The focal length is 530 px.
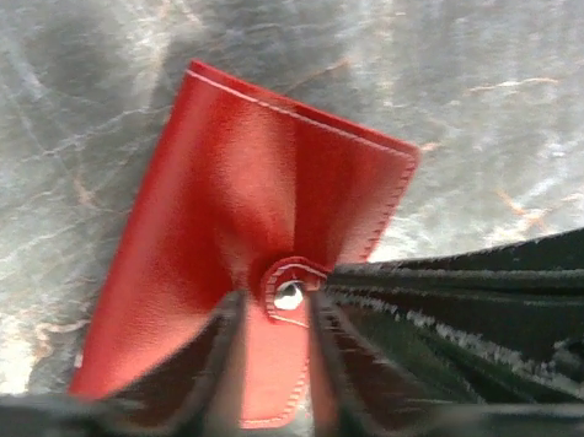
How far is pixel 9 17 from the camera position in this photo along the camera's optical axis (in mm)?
113

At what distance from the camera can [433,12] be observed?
154 mm

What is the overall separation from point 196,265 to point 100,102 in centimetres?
5.0

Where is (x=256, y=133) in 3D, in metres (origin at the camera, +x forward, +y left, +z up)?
(0.141, 0.009, 0.022)

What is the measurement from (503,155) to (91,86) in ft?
0.456

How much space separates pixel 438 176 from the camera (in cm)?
18.2

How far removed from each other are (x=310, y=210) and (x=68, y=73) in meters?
0.072

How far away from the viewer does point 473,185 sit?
0.192m

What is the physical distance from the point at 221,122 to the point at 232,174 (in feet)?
0.047

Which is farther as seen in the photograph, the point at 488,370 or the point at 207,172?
the point at 207,172

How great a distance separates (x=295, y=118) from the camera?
14.4 cm

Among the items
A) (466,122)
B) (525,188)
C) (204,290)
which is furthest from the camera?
(525,188)

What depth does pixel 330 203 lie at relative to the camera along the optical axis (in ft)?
0.511

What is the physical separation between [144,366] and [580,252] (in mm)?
86

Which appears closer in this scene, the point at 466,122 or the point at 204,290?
the point at 204,290

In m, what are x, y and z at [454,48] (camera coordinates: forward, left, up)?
(0.162, -0.049, 0.051)

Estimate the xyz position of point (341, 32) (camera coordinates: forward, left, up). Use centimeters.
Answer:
(14.5, -1.3, 5.0)

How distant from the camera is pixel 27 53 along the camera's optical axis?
0.117 metres

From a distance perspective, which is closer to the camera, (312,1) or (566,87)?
(312,1)

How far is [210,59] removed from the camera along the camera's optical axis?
134 mm

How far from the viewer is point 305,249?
0.159 m

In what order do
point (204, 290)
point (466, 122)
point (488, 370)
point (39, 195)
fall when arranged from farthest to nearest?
point (466, 122), point (204, 290), point (39, 195), point (488, 370)

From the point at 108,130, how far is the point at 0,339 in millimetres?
66
